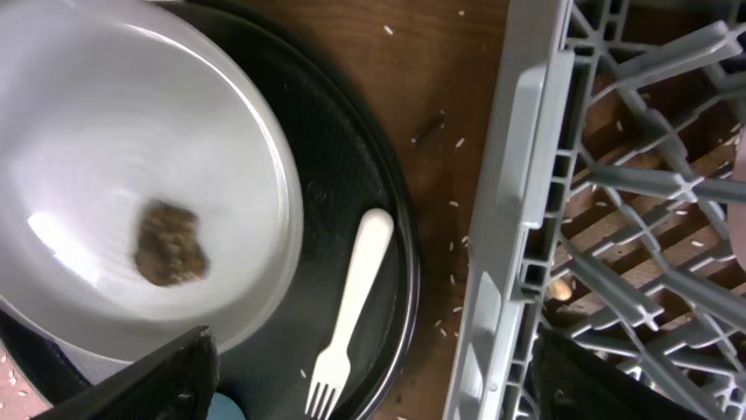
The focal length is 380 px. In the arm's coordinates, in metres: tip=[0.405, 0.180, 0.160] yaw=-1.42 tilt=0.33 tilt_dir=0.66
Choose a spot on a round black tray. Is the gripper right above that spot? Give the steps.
Round black tray: at (343, 152)
Going straight down, the gripper lands at: (410, 230)
Gap right in the image ≈ -0.046 m
Gap up in the image ≈ 0.050 m
Image right, in the arm's axes = (cos(yaw), sin(yaw)) = (cos(-1.42), sin(-1.42)) = (0.150, -0.989)
Image up, in the arm's axes = (-sin(yaw), cos(yaw)) = (0.989, 0.150)
Move = gap right · image right + gap up · image up = -0.046 · (0.150, -0.989) + 0.050 · (0.989, 0.150) = (0.043, 0.053) m
Goal = tip + move = (0.405, 0.180) + (0.043, 0.053) = (0.448, 0.233) m
Distance to move = √(0.043² + 0.053²) = 0.068 m
Lined up (within 0.02 m)? 0.068 ≥ 0.02, so no
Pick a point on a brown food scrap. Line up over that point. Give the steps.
Brown food scrap: at (171, 263)
Going straight down, the gripper lands at: (410, 230)
Gap right in the image ≈ -0.168 m
Gap up in the image ≈ -0.029 m
Image right, in the arm's axes = (cos(yaw), sin(yaw)) = (cos(-1.42), sin(-1.42)) = (0.150, -0.989)
Image up, in the arm's axes = (-sin(yaw), cos(yaw)) = (0.989, 0.150)
Move = gap right · image right + gap up · image up = -0.168 · (0.150, -0.989) + (-0.029) · (0.989, 0.150) = (-0.054, 0.162) m
Goal = tip + move = (0.405, 0.180) + (-0.054, 0.162) = (0.351, 0.342) m
Distance to move = √((-0.054)² + 0.162²) = 0.171 m
Lined up already (within 0.02 m)? 0.171 ≥ 0.02, so no
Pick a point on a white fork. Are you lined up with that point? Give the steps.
White fork: at (377, 223)
Going straight down, the gripper lands at: (410, 230)
Gap right in the image ≈ -0.023 m
Gap up in the image ≈ 0.004 m
Image right, in the arm's axes = (cos(yaw), sin(yaw)) = (cos(-1.42), sin(-1.42)) = (0.150, -0.989)
Image up, in the arm's axes = (-sin(yaw), cos(yaw)) = (0.989, 0.150)
Move = gap right · image right + gap up · image up = -0.023 · (0.150, -0.989) + 0.004 · (0.989, 0.150) = (0.001, 0.023) m
Goal = tip + move = (0.405, 0.180) + (0.001, 0.023) = (0.406, 0.203) m
Distance to move = √(0.001² + 0.023²) = 0.023 m
Lined up (within 0.02 m)? 0.023 ≥ 0.02, so no
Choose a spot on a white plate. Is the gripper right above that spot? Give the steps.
White plate: at (138, 123)
Going straight down, the gripper lands at: (410, 230)
Gap right in the image ≈ -0.179 m
Gap up in the image ≈ 0.069 m
Image right, in the arm's axes = (cos(yaw), sin(yaw)) = (cos(-1.42), sin(-1.42)) = (0.150, -0.989)
Image up, in the arm's axes = (-sin(yaw), cos(yaw)) = (0.989, 0.150)
Move = gap right · image right + gap up · image up = -0.179 · (0.150, -0.989) + 0.069 · (0.989, 0.150) = (0.041, 0.187) m
Goal = tip + move = (0.405, 0.180) + (0.041, 0.187) = (0.446, 0.367) m
Distance to move = √(0.041² + 0.187²) = 0.191 m
Lined up (within 0.02 m)? 0.191 ≥ 0.02, so no
